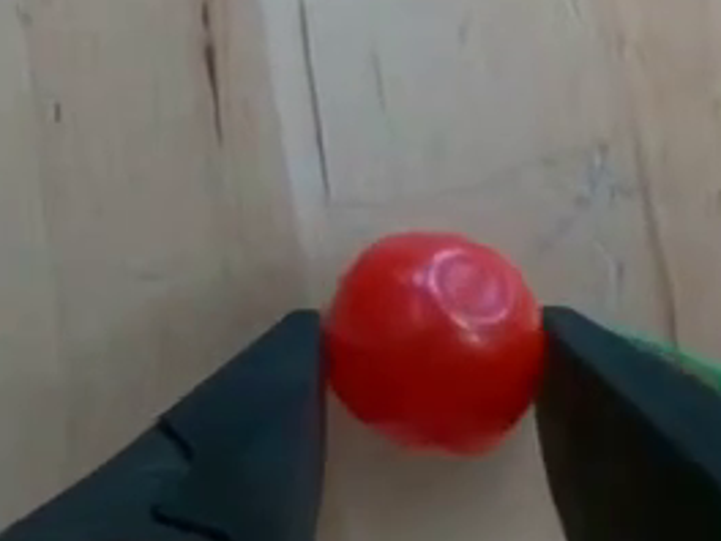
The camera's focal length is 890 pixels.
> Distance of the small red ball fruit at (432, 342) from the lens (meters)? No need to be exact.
0.09 meters
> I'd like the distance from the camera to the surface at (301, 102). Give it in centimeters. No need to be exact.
11 centimeters
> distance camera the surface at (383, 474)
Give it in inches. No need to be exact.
4 inches
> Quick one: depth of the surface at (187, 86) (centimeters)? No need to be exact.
11 centimeters
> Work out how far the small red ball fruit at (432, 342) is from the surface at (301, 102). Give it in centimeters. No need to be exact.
4 centimeters
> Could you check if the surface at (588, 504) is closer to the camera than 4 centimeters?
no
